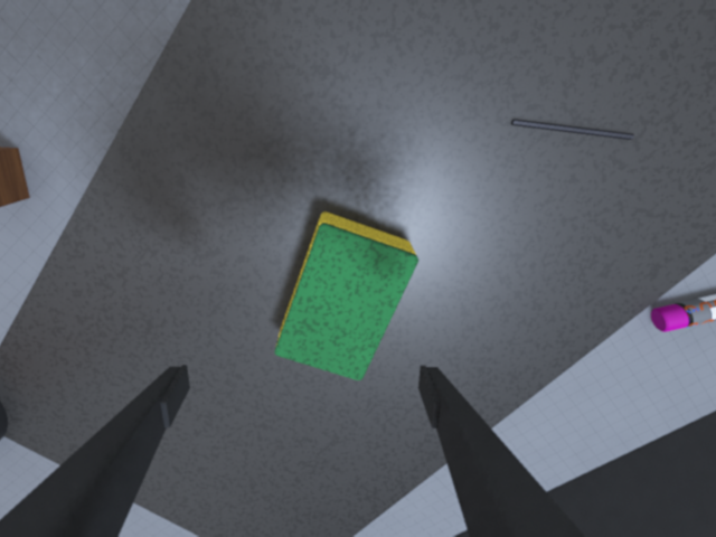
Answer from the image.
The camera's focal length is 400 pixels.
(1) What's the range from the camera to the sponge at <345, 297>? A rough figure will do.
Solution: 262 mm
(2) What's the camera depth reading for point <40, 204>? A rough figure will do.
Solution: 262 mm
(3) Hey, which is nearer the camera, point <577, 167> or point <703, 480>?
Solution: Point <577, 167>
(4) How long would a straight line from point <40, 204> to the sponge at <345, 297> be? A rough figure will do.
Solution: 221 mm
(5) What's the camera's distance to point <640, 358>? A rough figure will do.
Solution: 332 mm
